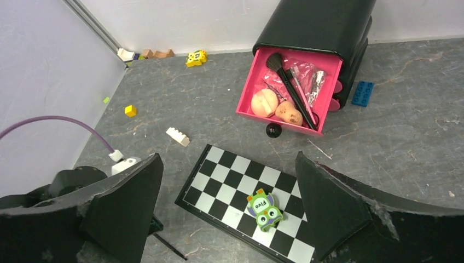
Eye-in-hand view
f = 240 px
From the middle of the image, which direction, left or right, should a sideways sweep go so that it reaches the border having never met the pink tray at (328, 62)?

Left.

With x growing to the right, is centre_x minus the pink tray at (328, 62)'s x less than zero?

Yes.

